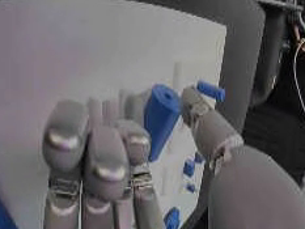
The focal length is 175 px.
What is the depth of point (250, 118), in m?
2.207
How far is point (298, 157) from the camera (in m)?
1.688
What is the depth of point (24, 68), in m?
0.087
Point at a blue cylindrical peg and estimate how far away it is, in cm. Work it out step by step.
Location: (161, 119)
Opposite edges: (144, 118), (172, 128)
Apparent span = √((172 - 144)² + (128 - 118)²) = 30 px
Physical span ≈ 2.9 cm
Distance = focal length × physical span / apparent span = 175 × 2.9 / 30 = 16.9 cm
